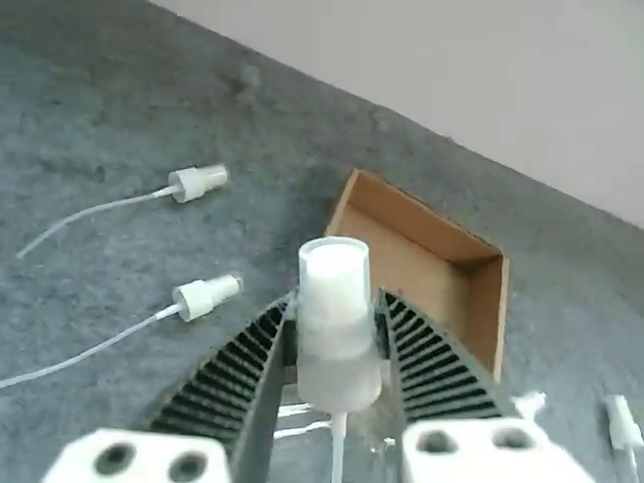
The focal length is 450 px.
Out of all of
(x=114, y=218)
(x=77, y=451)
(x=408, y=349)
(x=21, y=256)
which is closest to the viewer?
(x=77, y=451)

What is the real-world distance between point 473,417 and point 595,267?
1.656ft

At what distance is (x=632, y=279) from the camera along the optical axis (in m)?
0.53

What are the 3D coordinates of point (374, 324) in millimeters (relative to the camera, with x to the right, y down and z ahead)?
(15, 24, 129)

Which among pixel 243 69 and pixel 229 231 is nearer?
pixel 229 231

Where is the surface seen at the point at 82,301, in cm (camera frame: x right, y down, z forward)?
(-14.1, 3.5, 26.9)

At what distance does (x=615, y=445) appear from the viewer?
378 millimetres

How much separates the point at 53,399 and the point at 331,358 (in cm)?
19.1

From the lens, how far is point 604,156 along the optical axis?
1.614ft

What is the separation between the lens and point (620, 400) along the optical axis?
395 millimetres

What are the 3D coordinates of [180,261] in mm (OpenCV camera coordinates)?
(-95, 13, 307)

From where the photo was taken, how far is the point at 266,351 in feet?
0.36

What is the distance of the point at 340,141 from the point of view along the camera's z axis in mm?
435

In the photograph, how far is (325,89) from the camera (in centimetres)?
46.4

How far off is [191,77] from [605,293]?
47.2cm

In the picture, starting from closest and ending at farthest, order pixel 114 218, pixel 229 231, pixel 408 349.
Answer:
pixel 408 349 → pixel 114 218 → pixel 229 231

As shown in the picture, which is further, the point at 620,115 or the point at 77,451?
the point at 620,115

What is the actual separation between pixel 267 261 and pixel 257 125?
5.29 inches

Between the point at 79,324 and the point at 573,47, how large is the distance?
1.448 feet

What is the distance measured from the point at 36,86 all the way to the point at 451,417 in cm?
36.4

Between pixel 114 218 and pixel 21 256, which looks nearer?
pixel 21 256

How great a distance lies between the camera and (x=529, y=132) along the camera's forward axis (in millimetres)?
481

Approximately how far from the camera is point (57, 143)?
31.3cm
